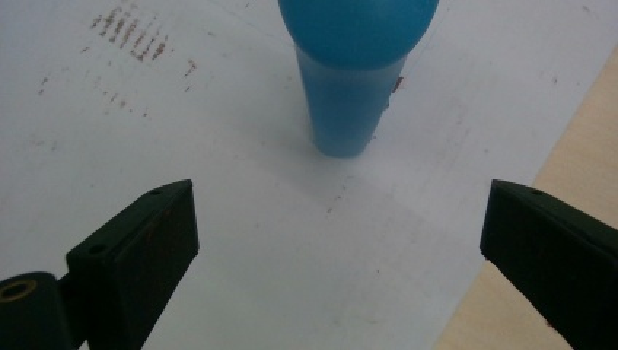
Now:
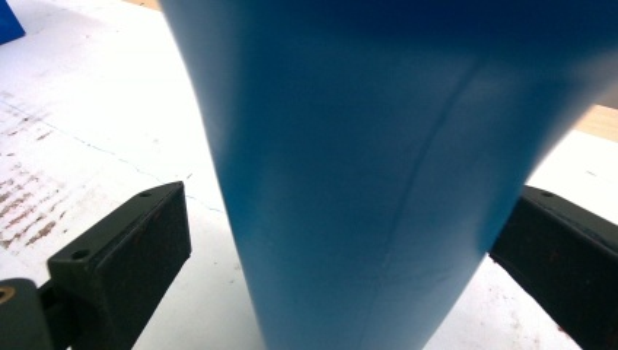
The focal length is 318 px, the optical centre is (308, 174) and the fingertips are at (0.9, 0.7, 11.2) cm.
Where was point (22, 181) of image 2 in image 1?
[127, 9]
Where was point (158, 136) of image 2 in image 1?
out of view
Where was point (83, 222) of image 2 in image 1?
[181, 43]
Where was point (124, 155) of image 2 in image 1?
out of view
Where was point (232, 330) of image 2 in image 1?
[289, 115]
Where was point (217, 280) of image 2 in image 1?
[277, 86]
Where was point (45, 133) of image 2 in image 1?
out of view
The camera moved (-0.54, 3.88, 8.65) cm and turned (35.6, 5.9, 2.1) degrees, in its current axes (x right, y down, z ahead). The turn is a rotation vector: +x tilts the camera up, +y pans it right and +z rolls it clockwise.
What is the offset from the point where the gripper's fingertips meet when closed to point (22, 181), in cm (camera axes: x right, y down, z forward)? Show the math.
Same point in image 1: (127, 9)
Lens distortion: small
Without the rotation = (127, 9) rotated by (-35.6, -5.9, -2.1) degrees = (100, 223)
Disparity in x = 100 − 22 = 78 px
Pixels from centre = 100 − 308 = -208 px
Depth = (focal length × move right − pixels from centre × move ahead) / disparity = (318 × (-0.54) − (-208) × 8.65) / 78 = (-171.72 − (-1799.2)) / 78 = 1627.48 / 78 = 20.9 cm
Right of the camera ≈ -19.0 cm
Down from the camera ≈ 0.5 cm
Offset = (right, down, depth) − fingertips = (-19.0, 0.5, 20.9) − (0.9, 0.7, 11.2) = (-19.9, -0.2, 9.7) cm
Between the fingers? no
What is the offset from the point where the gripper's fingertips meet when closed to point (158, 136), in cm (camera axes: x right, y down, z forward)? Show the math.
Same point in image 1: out of view, so can't triangulate
Depth ≈ 23.8 cm
Right of the camera = (x − centre x) × depth / focal length = (158 − 308) × 23.8 / 318 = -11.2 cm
Down from the camera = (y − centre y) × depth / focal length = (136 − 174) × 23.8 / 318 = -2.8 cm
Offset = (right, down, depth) − fingertips = (-11.2, -2.8, 23.8) − (0.9, 0.7, 11.2) = (-12.1, -3.5, 12.6) cm
Between the fingers? no
